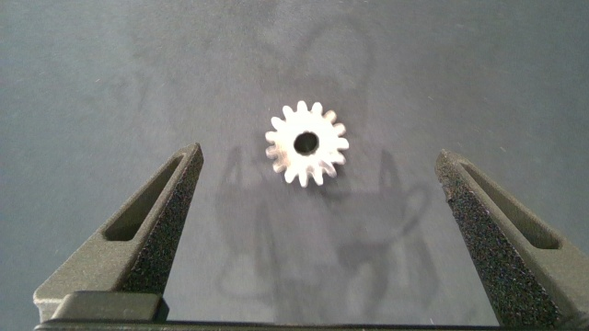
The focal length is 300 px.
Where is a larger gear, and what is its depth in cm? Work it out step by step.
Position in the image: (306, 142)
Opposite edges: (304, 102), (308, 174)
Apparent span = √((308 - 304)² + (174 - 102)²) = 72 px
Real span ≈ 4.4 cm
Depth = focal length · real span / apparent span = 300 · 4.4 / 72 = 18.3 cm
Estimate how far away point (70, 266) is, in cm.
6.9
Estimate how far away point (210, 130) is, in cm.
20.9
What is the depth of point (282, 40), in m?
0.202
